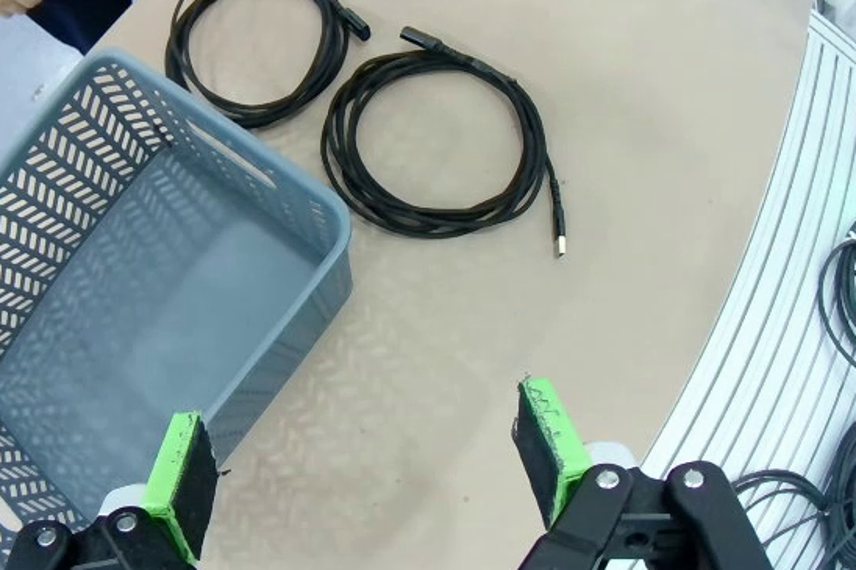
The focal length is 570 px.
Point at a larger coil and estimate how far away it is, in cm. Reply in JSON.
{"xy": [436, 142], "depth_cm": 43.2}
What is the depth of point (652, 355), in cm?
37.0
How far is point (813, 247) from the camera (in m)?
0.511
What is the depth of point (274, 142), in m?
0.444
